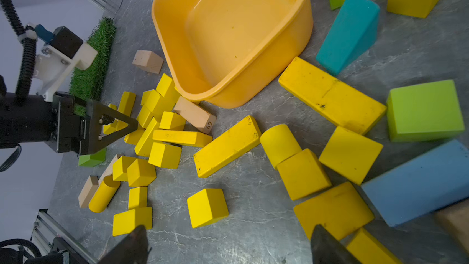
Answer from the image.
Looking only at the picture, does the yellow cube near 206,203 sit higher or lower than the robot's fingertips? higher
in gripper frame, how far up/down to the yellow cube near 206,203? 6.0 centimetres down
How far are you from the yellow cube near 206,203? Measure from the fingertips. 10.2 centimetres
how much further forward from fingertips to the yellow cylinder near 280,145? 8.0 centimetres
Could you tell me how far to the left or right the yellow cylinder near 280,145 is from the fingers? 4.6 centimetres to the right
